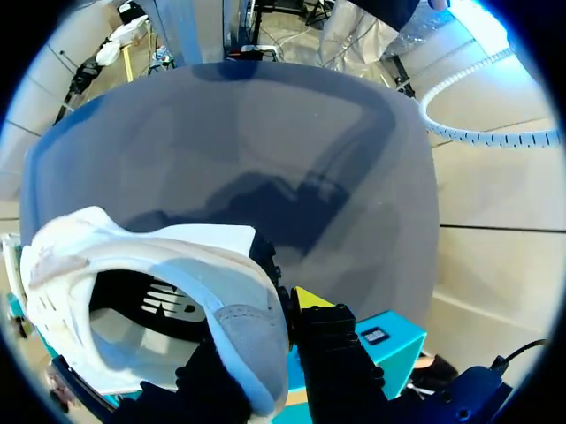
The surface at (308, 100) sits 350 mm from the camera.
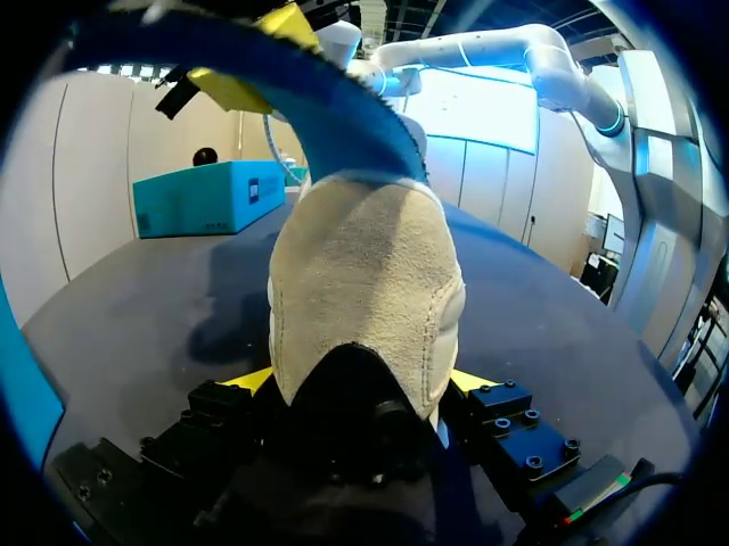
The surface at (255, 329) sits 181 mm from the camera.
